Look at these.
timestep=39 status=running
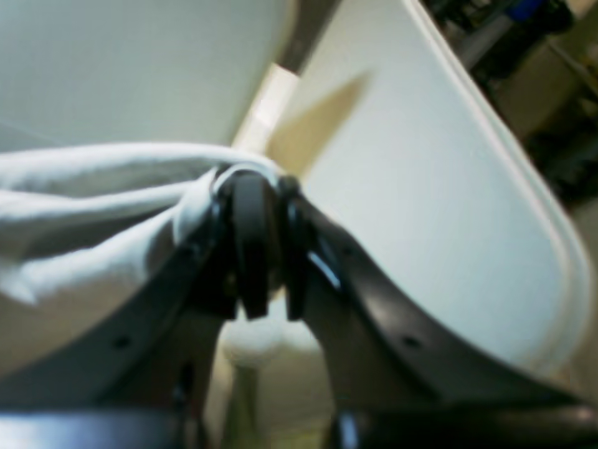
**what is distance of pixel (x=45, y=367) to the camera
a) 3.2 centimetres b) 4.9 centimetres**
b)

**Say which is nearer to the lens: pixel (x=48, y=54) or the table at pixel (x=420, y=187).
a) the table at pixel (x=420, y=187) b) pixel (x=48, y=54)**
a)

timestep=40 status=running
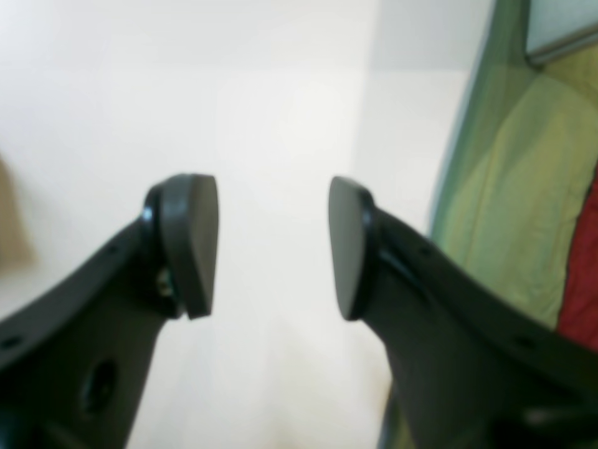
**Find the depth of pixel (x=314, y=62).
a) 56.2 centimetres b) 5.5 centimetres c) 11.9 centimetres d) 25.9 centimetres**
d)

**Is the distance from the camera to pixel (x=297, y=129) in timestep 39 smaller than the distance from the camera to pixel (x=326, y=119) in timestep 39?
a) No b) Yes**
a)

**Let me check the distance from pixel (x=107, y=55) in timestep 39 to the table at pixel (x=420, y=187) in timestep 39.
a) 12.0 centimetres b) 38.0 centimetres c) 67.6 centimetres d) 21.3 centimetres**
b)

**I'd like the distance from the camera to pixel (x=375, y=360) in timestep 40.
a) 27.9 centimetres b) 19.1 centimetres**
a)

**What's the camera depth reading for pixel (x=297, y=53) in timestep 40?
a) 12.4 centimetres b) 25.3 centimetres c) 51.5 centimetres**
b)

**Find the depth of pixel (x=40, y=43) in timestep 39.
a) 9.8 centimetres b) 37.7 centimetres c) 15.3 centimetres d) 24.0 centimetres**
b)

